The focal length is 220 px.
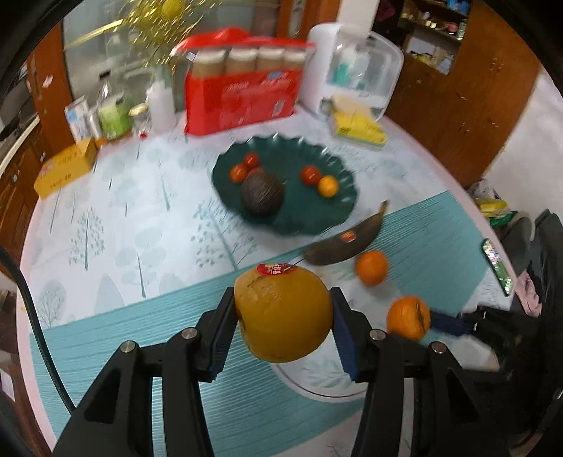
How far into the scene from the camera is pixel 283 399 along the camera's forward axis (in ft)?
0.61

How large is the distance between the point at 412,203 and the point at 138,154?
59.2 centimetres

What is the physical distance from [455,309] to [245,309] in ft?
1.22

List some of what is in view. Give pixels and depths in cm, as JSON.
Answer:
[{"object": "large yellow-orange orange", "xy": [281, 312], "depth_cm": 8.8}]

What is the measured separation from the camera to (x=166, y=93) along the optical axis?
0.35 metres

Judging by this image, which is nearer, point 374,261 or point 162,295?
point 162,295

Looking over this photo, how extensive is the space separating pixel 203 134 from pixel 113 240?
0.29 metres

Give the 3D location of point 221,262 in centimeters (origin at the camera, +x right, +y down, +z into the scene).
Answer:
(-7.4, 3.1, 26.6)

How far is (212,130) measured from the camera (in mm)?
412

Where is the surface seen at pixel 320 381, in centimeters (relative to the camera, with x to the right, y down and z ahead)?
(4.5, 16.0, 20.1)

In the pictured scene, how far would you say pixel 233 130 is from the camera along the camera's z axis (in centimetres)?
44.0

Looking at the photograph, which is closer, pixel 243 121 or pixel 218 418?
pixel 218 418

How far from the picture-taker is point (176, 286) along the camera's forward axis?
0.787 ft

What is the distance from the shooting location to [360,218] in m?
0.34

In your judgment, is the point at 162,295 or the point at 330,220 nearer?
the point at 162,295

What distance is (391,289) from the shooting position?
27.6 cm

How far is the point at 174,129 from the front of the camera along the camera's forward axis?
16.81 inches

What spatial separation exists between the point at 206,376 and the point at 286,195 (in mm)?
299
